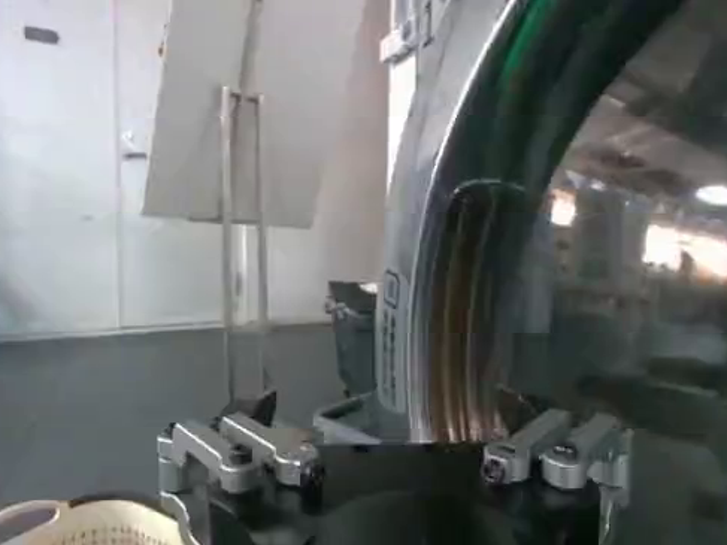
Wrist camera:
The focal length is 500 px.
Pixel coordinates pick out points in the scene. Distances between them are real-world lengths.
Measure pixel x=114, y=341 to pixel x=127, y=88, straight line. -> 150.8 cm
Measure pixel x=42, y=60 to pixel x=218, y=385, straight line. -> 222.4 cm
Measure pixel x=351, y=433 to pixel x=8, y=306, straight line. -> 269.9 cm
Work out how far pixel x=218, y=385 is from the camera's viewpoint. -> 202.5 cm
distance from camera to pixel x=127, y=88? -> 298.6 cm
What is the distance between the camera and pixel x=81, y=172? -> 292.5 cm
